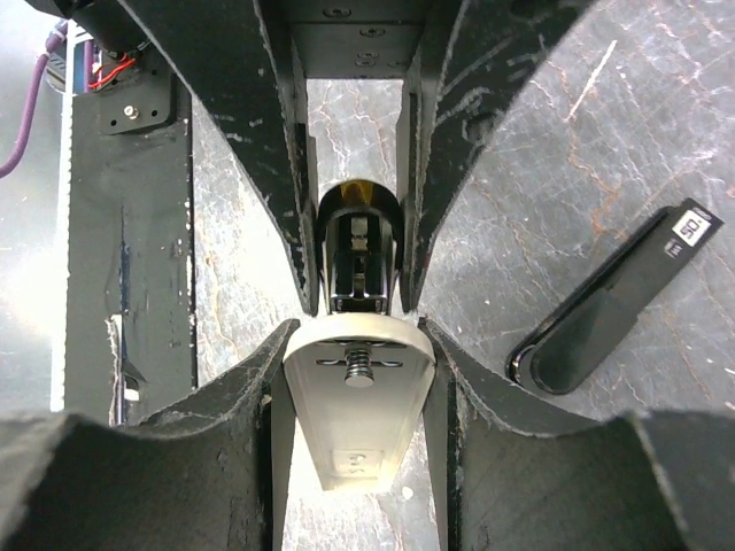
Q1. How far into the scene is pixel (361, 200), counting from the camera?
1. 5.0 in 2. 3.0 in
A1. 1.

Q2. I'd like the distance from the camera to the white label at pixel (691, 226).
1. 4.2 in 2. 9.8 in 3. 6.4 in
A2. 2.

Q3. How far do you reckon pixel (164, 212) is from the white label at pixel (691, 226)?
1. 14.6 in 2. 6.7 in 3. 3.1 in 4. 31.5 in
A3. 1.

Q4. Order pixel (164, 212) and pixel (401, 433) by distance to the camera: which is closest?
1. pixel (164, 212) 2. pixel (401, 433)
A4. 2.

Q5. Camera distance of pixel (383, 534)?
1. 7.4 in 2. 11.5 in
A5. 2.

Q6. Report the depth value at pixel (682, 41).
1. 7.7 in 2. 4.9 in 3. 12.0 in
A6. 3.

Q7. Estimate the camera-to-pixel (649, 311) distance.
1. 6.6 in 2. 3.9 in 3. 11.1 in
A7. 3.

